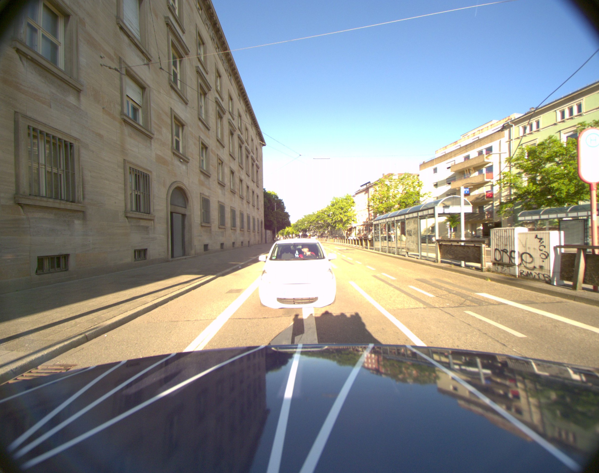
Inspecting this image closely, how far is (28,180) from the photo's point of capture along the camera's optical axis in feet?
19.6

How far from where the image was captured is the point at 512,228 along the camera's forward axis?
28.0 m

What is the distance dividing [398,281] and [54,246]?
428 inches

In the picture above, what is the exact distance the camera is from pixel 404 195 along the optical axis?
140ft

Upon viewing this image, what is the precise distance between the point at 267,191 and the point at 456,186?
41.7 metres

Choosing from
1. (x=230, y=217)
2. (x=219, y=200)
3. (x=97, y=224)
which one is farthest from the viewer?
(x=230, y=217)

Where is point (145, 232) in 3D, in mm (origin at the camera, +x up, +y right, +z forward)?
(317, -7402, 10044)

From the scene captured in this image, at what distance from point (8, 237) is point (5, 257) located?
517 millimetres

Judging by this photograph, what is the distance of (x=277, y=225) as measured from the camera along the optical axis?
183ft

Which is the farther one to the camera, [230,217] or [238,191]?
[238,191]

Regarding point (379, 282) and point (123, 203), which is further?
point (123, 203)

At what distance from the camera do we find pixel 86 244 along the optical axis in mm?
7273

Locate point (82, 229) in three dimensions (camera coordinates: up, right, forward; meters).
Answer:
(0.31, -7.44, 7.18)

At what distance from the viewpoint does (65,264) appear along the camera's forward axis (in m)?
6.67

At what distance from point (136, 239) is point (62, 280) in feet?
10.6

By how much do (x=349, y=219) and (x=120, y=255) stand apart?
61.2 meters

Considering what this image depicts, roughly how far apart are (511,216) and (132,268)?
3430 centimetres

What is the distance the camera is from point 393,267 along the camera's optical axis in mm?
10132

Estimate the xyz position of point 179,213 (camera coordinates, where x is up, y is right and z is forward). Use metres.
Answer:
(1.62, -7.65, 13.27)

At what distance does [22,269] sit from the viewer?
5600 millimetres

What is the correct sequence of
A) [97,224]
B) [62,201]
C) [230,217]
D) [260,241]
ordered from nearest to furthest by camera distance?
[62,201], [97,224], [230,217], [260,241]

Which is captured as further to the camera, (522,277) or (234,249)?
(234,249)

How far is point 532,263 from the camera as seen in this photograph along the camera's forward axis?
5637 mm
